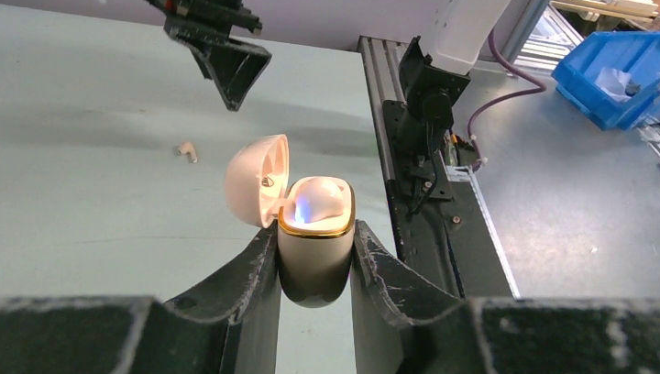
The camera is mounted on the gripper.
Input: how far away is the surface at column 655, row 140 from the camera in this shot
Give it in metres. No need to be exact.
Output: 0.71 metres.
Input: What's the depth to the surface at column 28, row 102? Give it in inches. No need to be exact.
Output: 20 inches.
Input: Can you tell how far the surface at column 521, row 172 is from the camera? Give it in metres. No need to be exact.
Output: 0.58 metres.
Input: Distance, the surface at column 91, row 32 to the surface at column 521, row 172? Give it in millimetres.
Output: 712 millimetres.
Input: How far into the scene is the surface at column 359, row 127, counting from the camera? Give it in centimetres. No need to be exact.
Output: 59 centimetres.
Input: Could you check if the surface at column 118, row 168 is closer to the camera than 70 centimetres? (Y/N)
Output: Y.
